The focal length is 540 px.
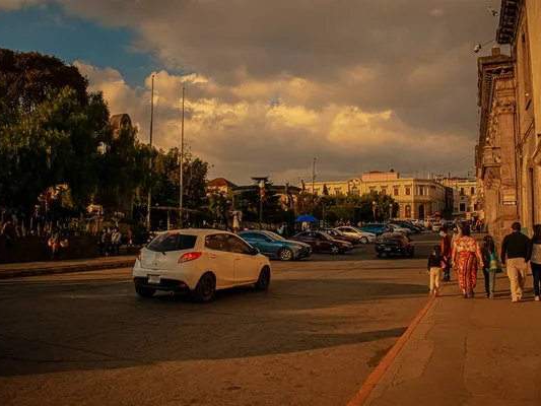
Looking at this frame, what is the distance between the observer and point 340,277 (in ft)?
58.7

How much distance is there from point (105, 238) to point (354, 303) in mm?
17838

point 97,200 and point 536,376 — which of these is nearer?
point 536,376

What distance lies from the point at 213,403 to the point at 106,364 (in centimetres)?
198

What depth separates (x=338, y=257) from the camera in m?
29.1

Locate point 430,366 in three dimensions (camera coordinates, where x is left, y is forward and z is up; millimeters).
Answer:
(-1901, 6336, -1944)

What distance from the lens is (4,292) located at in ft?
43.9

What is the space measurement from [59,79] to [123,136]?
18.4 metres

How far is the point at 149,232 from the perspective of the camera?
35037 millimetres

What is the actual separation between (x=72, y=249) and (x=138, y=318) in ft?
56.7

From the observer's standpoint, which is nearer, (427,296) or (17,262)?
(427,296)

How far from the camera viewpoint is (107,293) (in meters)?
13.2

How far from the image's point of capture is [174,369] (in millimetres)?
6456

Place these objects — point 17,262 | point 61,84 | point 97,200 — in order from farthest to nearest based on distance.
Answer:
point 61,84, point 97,200, point 17,262

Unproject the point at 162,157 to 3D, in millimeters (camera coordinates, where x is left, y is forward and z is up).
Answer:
(11035, 55172, 4632)

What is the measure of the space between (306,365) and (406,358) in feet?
4.14

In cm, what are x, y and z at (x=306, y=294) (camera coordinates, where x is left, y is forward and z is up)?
(-89, 1339, -229)

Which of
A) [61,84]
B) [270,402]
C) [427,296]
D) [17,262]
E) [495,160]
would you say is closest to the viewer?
[270,402]

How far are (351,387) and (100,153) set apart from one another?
2720 centimetres

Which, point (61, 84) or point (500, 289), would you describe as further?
point (61, 84)

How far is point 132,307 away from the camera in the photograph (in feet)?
36.6

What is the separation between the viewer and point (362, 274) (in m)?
19.1

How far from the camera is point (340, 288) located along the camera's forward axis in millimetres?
14797
